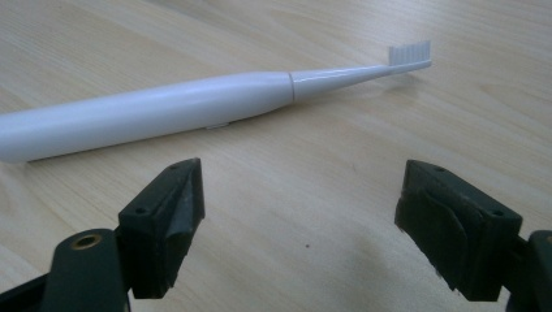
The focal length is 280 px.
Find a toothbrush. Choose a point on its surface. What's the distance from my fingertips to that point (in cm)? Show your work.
Where the fingertips would meet: pixel (297, 172), depth ~ 11.2 cm
Toothbrush: pixel (80, 126), depth ~ 14.1 cm
Ahead = object depth - fingertip depth = 14.1 - 11.2 = 2.9 cm
Right of the fingertips ~ -10.7 cm
Down from the fingertips ~ -2.1 cm
Total distance = sqrt(ahead**2 + right**2 + down**2) = sqrt(2.9**2 + (-10.7)**2 + (-2.1)**2) = 11.3 cm
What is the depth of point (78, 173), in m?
0.15
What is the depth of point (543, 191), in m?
0.14
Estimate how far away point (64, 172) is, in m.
0.15
